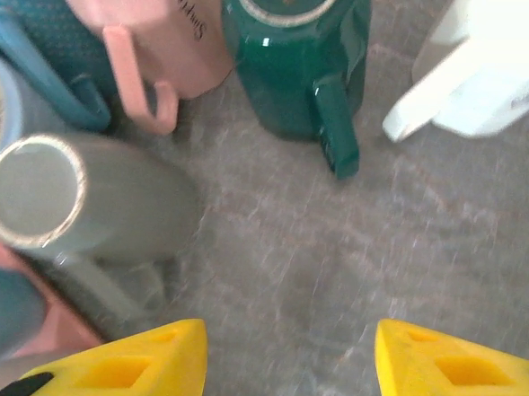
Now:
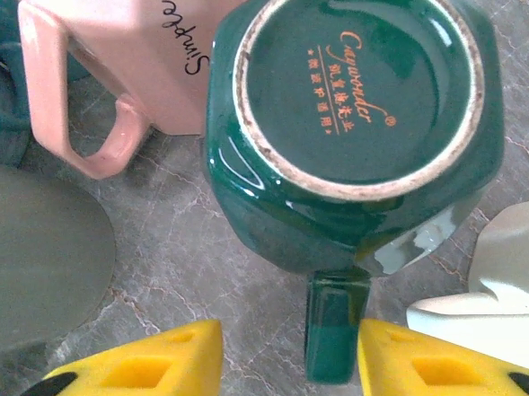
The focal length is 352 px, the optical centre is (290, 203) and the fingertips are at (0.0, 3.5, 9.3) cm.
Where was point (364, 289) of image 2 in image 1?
[339, 80]
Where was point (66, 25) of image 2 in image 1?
[131, 29]
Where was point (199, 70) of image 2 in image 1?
[202, 35]
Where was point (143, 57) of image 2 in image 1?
[172, 35]
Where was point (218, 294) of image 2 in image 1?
[267, 178]
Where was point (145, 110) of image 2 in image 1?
[175, 83]
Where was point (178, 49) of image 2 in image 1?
[188, 24]
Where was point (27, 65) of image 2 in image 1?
[114, 66]
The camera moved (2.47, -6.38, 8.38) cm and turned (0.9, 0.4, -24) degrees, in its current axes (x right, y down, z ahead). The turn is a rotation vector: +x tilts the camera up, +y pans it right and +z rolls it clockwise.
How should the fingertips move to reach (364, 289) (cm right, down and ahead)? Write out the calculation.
Match in image 1: (339, 80)
Lens distortion: small
Without the rotation = (339, 80) rotated by (-0.9, -0.4, 24) degrees = (381, 116)
Parallax in y = 116 − 289 = -173 px
Pixels from centre = 116 − 203 = -87 px
Depth = (focal length × move down − pixels from centre × move ahead) ÷ parallax = (352 × (-6.38) − (-87) × 8.38) ÷ (-173) = (-2245.76 − (-729.06)) ÷ (-173) = -1516.7 ÷ (-173) = 8.8 cm
Right of the camera = (x − centre x) × depth ÷ focal length = (364 − 290) × 8.8 ÷ 352 = 1.9 cm
Down from the camera = (y − centre y) × depth ÷ focal length = (289 − 203) × 8.8 ÷ 352 = 2.2 cm
From the fingertips = (right, down, depth) − fingertips = (1.9, 2.2, 8.8) − (0.0, 3.5, 9.3) = (1.9, -1.3, -0.5) cm
If I closed now, would that point be between the fingertips? maybe
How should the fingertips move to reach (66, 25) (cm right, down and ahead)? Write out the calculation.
Match in image 1: (131, 29)
Lens distortion: small
Without the rotation = (131, 29) rotated by (-0.9, -0.4, 24) degrees = (212, -14)
Parallax in x = 212 − 66 = 146 px
Pixels from centre = 212 − 290 = -78 px
Depth = (focal length × move right − pixels from centre × move ahead) ÷ parallax = (352 × 2.47 − (-78) × 8.38) ÷ 146 = (869.44 − (-653.64)) ÷ 146 = 1523.08 ÷ 146 = 10.4 cm
Right of the camera = (x − centre x) × depth ÷ focal length = (66 − 290) × 10.4 ÷ 352 = -6.6 cm
Down from the camera = (y − centre y) × depth ÷ focal length = (25 − 203) × 10.4 ÷ 352 = -5.3 cm
From the fingertips = (right, down, depth) − fingertips = (-6.6, -5.3, 10.4) − (0.0, 3.5, 9.3) = (-6.6, -8.8, 1.1) cm
If I closed now, would that point be between the fingertips? no
